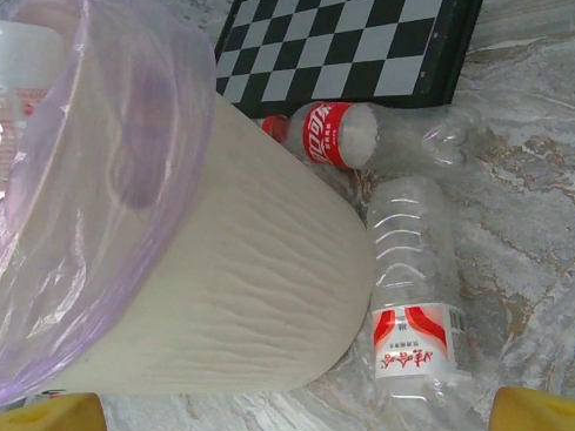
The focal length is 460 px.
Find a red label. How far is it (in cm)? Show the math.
Pixel: (321, 128)
Opposite edges: (323, 163), (328, 102)
Size in the image = √((328 - 323)² + (163 - 102)²) = 61 px
Real size ≈ 5.8 cm
Distance from the camera = focal length × real size / size in the image = 460 × 5.8 / 61 = 43.7 cm
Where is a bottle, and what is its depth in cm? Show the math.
Pixel: (421, 344)
Opposite edges: (374, 339), (464, 330)
Size in the image = √((464 - 374)² + (339 - 330)²) = 90 px
Real size ≈ 6.3 cm
Distance from the camera = focal length × real size / size in the image = 460 × 6.3 / 90 = 32.2 cm
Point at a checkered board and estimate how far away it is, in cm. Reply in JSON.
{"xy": [358, 28], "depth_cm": 47.7}
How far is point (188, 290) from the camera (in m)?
0.254
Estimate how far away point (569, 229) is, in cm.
33.2
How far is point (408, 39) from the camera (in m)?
0.429
